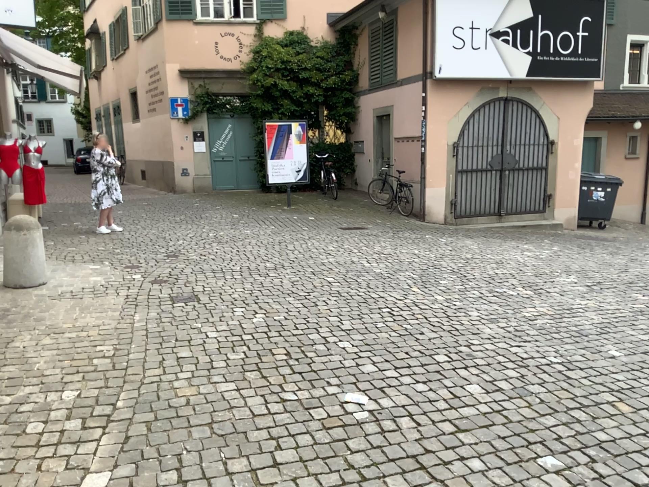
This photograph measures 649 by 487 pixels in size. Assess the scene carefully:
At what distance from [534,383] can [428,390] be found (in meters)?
0.74

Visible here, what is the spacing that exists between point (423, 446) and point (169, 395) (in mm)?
1447

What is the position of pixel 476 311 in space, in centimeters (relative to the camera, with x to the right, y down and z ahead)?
(143, 62, 486)

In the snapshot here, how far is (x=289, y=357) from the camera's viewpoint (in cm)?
370

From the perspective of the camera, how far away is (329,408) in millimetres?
3016

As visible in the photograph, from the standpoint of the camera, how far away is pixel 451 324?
14.8 ft

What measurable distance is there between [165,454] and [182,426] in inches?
9.9

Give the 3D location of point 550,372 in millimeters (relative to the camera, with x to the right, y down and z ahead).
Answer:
(1555, 868, 3615)

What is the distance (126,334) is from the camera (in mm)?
4008

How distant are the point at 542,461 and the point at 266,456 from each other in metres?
1.33

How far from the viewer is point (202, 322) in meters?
4.37

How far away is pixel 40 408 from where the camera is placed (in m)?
2.90

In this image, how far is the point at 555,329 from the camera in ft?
14.7

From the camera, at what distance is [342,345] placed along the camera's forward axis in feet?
13.0

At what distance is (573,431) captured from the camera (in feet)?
9.43

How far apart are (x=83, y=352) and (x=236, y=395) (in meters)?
1.24

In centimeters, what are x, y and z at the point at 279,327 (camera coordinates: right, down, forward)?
(-32, 67, 431)
